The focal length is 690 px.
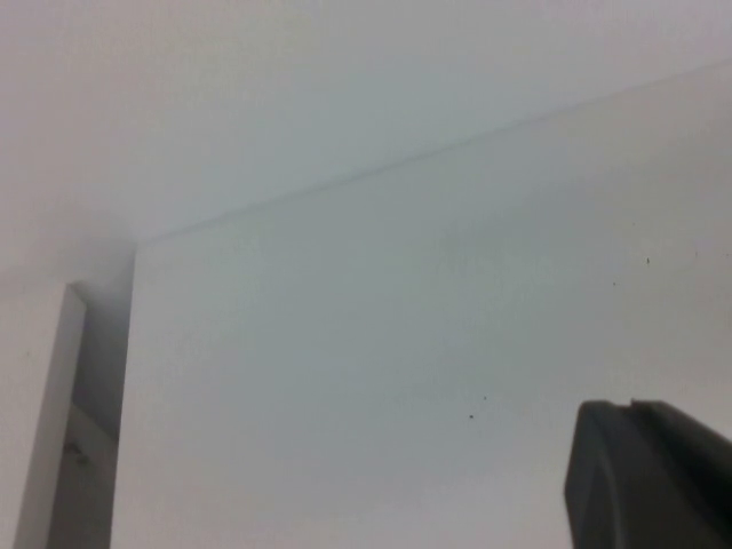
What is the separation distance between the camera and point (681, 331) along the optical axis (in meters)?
0.404

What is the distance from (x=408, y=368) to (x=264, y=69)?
251 millimetres

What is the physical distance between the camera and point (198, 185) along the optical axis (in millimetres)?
564

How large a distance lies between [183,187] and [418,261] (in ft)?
0.683

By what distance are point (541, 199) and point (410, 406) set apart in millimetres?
190

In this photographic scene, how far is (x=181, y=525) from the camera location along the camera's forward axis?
15.49 inches

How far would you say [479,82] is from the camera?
549 mm

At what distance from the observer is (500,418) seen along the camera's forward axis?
391mm

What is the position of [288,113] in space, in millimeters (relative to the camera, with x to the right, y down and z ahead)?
(-54, -133, 542)

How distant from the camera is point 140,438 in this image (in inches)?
17.38

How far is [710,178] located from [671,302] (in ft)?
0.378

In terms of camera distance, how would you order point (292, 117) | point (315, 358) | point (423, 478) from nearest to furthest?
point (423, 478) < point (315, 358) < point (292, 117)

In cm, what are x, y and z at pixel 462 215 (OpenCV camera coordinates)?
(7.6, -5.0, 50.7)

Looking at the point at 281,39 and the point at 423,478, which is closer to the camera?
the point at 423,478

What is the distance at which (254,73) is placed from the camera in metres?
0.518

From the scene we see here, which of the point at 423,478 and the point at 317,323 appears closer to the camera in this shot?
the point at 423,478

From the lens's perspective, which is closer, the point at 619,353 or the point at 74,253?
the point at 619,353

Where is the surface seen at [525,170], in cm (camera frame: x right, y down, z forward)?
(12.6, -8.5, 52.3)

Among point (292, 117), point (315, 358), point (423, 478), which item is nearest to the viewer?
point (423, 478)

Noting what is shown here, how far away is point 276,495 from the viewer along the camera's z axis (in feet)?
1.285

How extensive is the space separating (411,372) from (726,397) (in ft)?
0.564

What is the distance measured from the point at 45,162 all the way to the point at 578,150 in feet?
1.332

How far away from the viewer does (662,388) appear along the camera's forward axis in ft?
1.253
